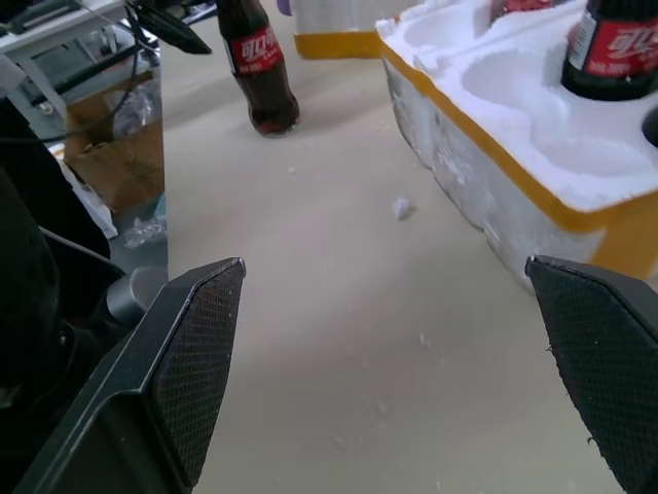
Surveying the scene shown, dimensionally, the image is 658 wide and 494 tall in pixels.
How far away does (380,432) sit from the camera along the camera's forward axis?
0.771 feet

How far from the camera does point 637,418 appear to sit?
0.064 meters

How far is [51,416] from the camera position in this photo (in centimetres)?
30.1

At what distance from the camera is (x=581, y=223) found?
18.4cm

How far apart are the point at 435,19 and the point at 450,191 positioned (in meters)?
0.153

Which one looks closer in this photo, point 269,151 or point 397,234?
point 397,234

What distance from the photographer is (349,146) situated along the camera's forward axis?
0.415 meters

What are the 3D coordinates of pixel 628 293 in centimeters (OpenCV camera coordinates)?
(5.3, 0.8, 7.1)

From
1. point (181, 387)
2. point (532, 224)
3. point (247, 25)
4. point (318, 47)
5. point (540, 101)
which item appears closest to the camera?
point (181, 387)

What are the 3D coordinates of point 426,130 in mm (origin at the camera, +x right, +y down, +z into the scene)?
(79, -92, 319)

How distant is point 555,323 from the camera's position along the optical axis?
89 millimetres

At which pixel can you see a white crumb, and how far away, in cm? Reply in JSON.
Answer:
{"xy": [402, 209], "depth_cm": 34.0}

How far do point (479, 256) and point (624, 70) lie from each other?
14.7 centimetres

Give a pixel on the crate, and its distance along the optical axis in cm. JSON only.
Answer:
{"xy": [483, 196], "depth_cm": 26.5}

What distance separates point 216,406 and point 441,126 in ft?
0.844

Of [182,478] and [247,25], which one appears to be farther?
[247,25]

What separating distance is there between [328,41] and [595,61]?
0.345m

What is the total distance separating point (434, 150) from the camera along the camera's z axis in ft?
1.051

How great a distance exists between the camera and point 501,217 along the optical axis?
0.250 m
